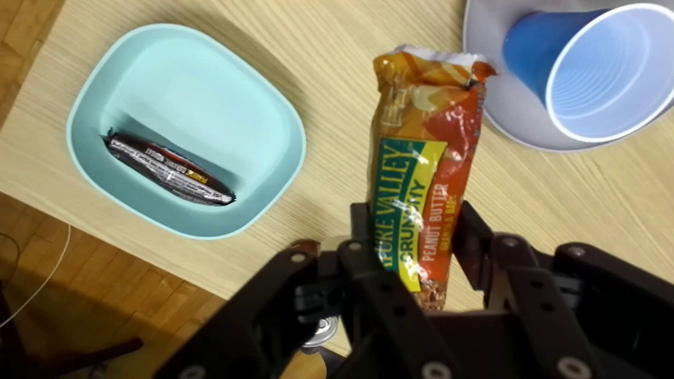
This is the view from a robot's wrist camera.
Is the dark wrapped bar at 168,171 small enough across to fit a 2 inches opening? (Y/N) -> Y
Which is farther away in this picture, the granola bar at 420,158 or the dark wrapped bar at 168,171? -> The dark wrapped bar
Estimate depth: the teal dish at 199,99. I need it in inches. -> Roughly 14.0 inches
